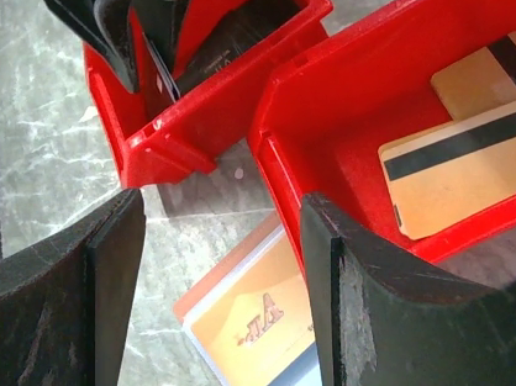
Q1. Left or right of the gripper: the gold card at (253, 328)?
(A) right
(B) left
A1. A

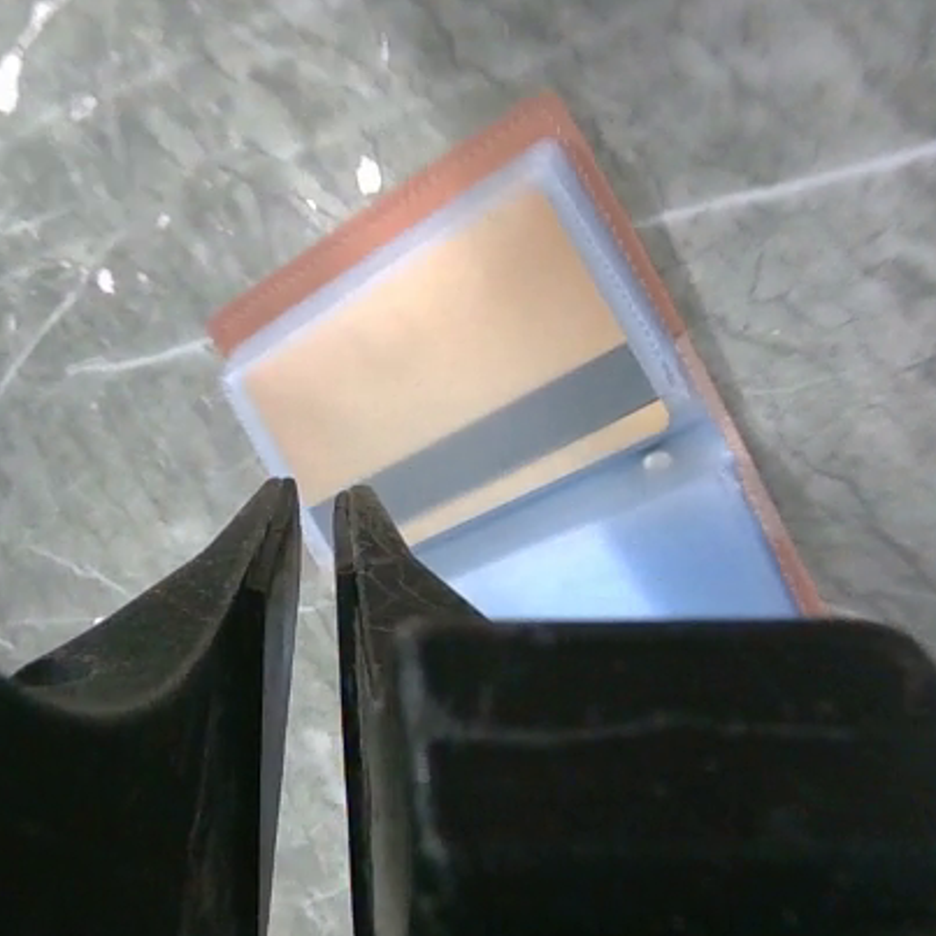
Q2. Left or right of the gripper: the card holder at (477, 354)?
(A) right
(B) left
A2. A

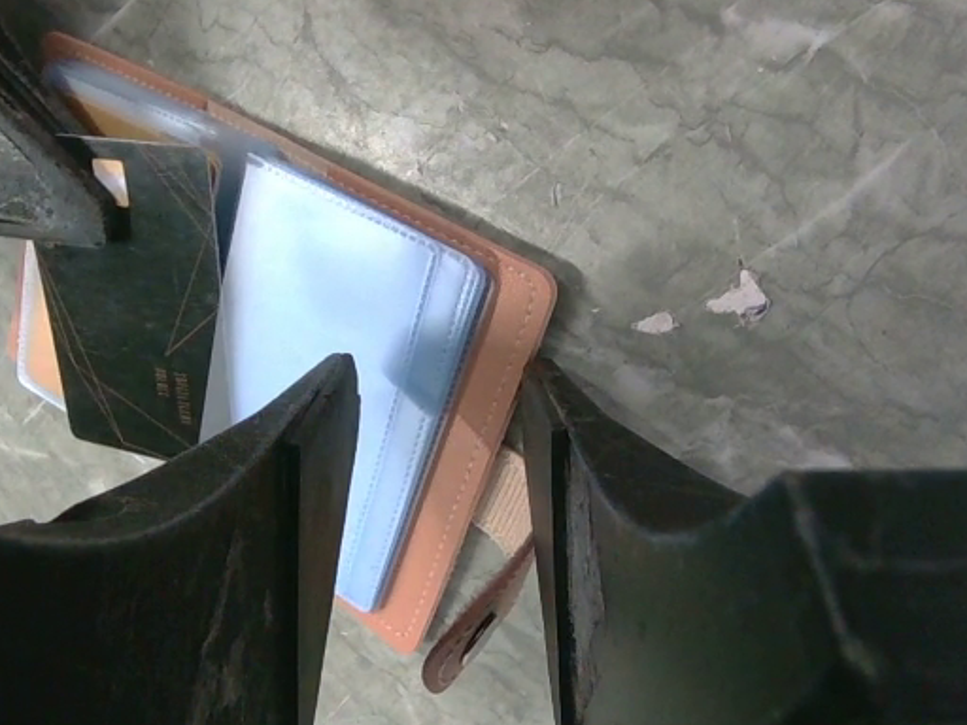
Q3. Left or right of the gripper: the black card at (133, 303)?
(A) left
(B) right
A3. A

